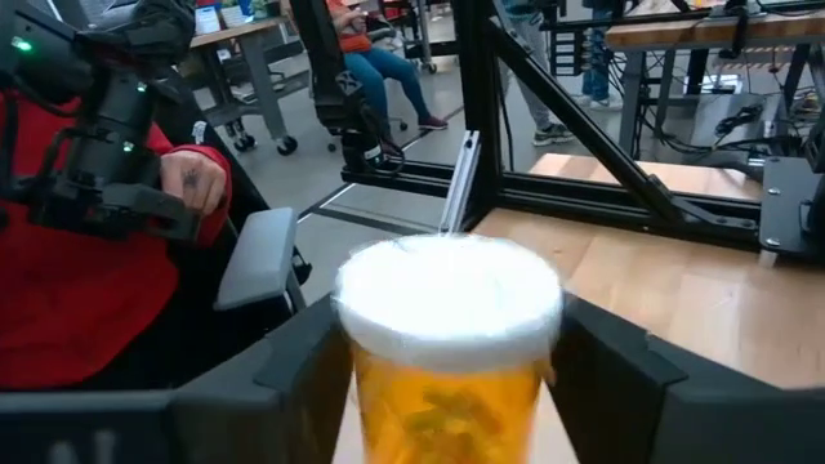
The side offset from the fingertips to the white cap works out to 0.3 cm left.
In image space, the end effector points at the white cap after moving up.
